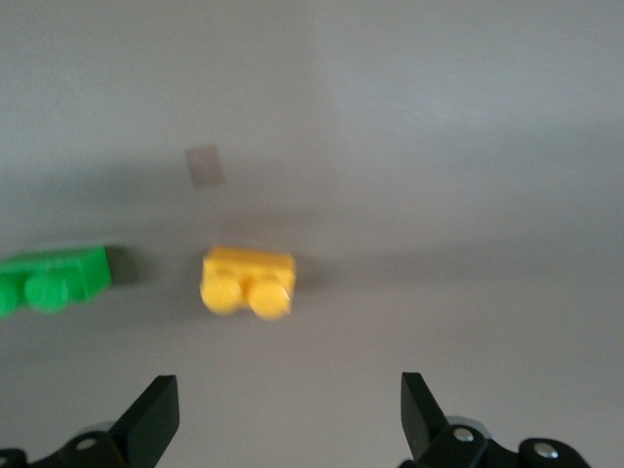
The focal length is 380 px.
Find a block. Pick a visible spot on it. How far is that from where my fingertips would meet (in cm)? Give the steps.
Where the fingertips would meet: pixel (291, 381), depth ≈ 16.4 cm
Block: pixel (254, 280), depth ≈ 26.8 cm
Forward = object depth - fingertip depth = 26.8 - 16.4 = 10.4 cm
Right of the fingertips ≈ -3.2 cm
Down from the fingertips ≈ -3.2 cm
Distance = sqrt(forward^2 + right^2 + down^2) = sqrt(10.4^2 + (-3.2)^2 + (-3.2)^2) = 11.3 cm
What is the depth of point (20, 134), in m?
0.27
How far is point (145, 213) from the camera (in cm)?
29.1
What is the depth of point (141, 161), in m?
0.28
